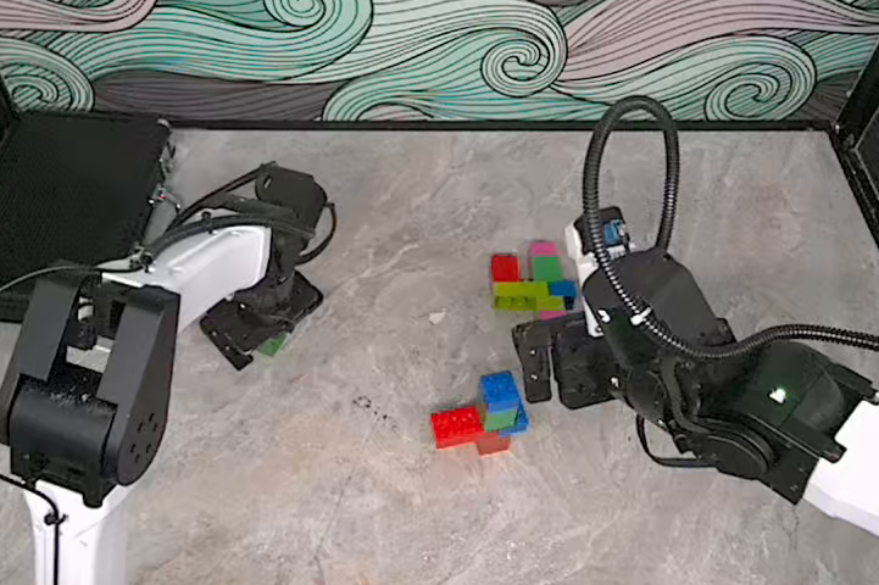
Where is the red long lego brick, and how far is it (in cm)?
(457, 425), 88.6 cm
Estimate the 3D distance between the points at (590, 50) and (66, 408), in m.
0.859
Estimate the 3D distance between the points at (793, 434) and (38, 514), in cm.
46.9
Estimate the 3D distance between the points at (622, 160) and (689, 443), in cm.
71.1
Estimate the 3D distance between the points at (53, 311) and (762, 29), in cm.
98.2
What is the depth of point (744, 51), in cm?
119.2
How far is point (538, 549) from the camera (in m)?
0.865
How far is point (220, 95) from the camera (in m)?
1.232
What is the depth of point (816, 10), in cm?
114.1
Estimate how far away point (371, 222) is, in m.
1.128
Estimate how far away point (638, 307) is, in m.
0.537
